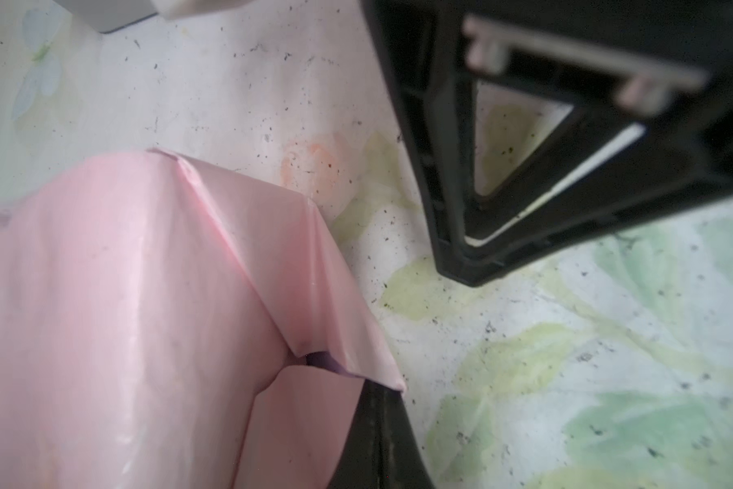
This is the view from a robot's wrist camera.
* **the paper seen at (169,296) distance (gripper tips):** 6.9 cm.
